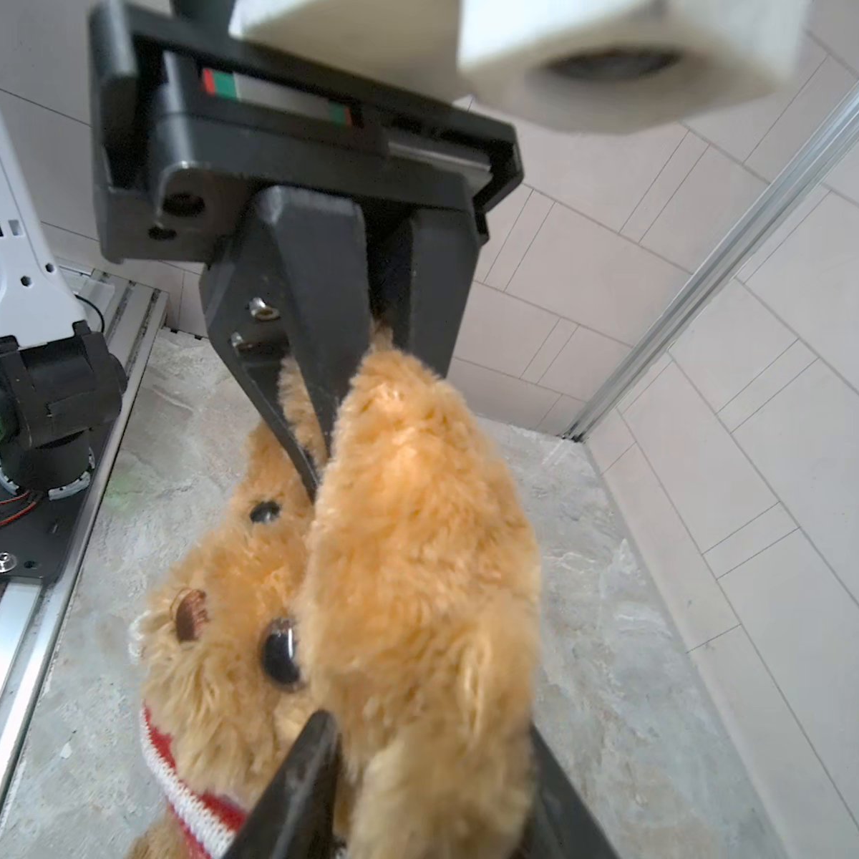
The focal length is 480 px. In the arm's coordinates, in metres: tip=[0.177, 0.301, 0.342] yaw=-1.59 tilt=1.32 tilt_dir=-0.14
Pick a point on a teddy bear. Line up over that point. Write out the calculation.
Teddy bear: pixel (353, 603)
Where the gripper would land: (401, 739)
Error right in the picture ≈ -0.020 m
Error up in the picture ≈ 0.011 m
Picture right, in the arm's axes = (cos(yaw), sin(yaw)) = (cos(-1.59), sin(-1.59)) = (-0.019, -1.000)
Picture up, in the arm's axes = (-sin(yaw), cos(yaw)) = (1.000, -0.019)
Move = error right × picture right + error up × picture up = -0.020 × (-0.019, -1.000) + 0.011 × (1.000, -0.019) = (0.011, 0.020) m
New position = tip + move = (0.177, 0.301) + (0.011, 0.020) = (0.188, 0.321) m
Distance to move = √(0.011² + 0.020²) = 0.023 m
Lined up before the move (within 0.02 m)? 0.023 ≥ 0.02, so no
